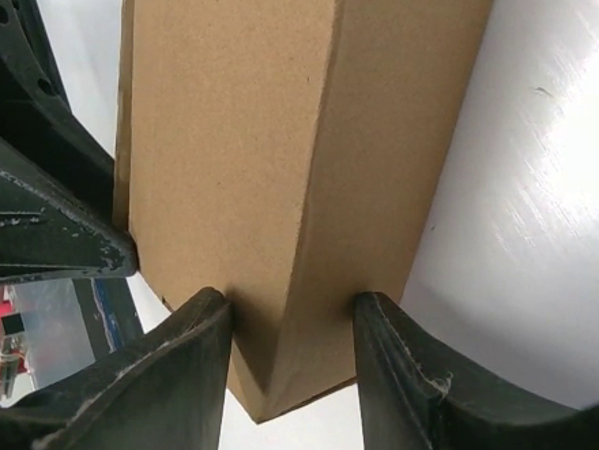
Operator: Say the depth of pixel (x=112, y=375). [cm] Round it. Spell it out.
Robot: Eight centimetres
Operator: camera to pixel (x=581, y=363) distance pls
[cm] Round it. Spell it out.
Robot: Twelve centimetres
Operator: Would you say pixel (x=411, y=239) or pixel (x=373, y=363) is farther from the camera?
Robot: Pixel (x=411, y=239)
